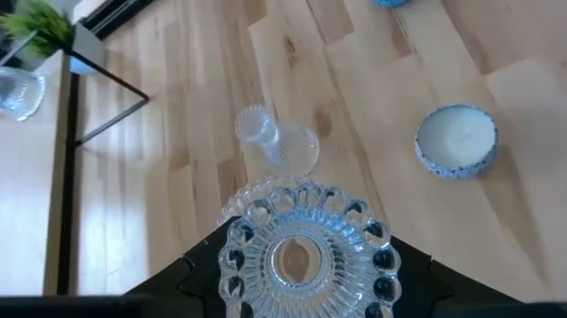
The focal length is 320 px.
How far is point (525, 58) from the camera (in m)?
0.29
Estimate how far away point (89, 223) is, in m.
0.54
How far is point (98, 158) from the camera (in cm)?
57.0
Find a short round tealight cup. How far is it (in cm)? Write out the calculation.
Location: (457, 133)
Opposite edges: (456, 104), (456, 178)
Size in the image = 178 - 104 = 74 px
Physical size ≈ 6.3 cm
Distance = focal length × physical size / size in the image = 320 × 6.3 / 74 = 27.2 cm
